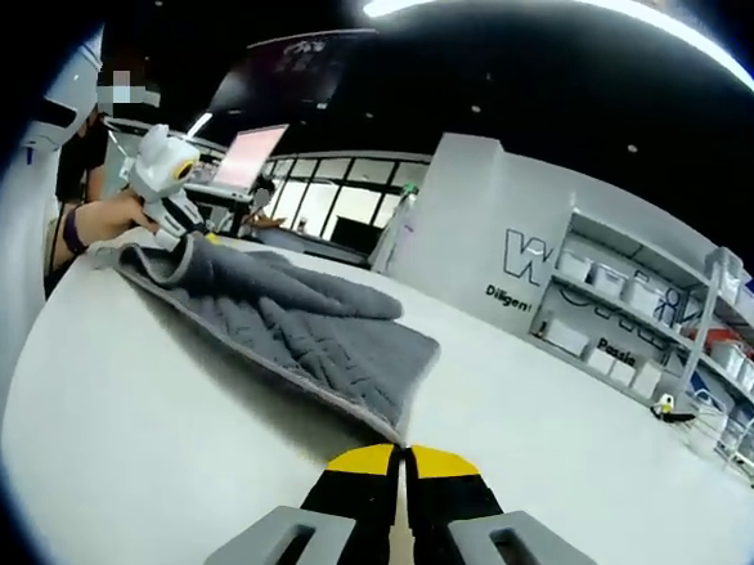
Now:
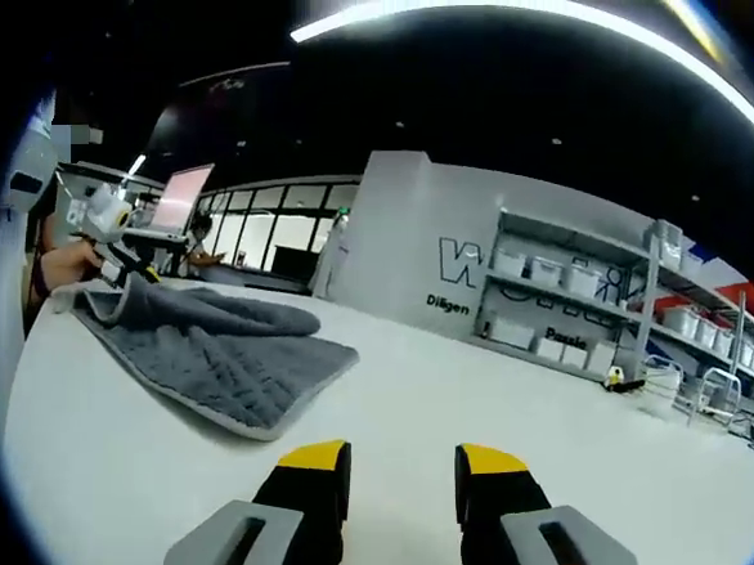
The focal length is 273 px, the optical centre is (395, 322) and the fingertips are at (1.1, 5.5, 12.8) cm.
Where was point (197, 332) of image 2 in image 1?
[270, 305]
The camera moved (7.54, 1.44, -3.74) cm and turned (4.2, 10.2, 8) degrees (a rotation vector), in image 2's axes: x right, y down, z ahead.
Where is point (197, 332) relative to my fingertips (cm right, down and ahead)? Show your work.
Match in image 1: (270, 305)
Lens distortion: too large to triangulate
Estimated depth: about 24.4 cm
Right of the camera: about -21.9 cm
Down from the camera: about 1.1 cm
Offset = (right, down, depth) - fingertips = (-21.9, 1.1, 24.4) - (1.1, 5.5, 12.8) = (-23.0, -4.4, 11.6) cm
Would the fingertips close on that exact spot? no
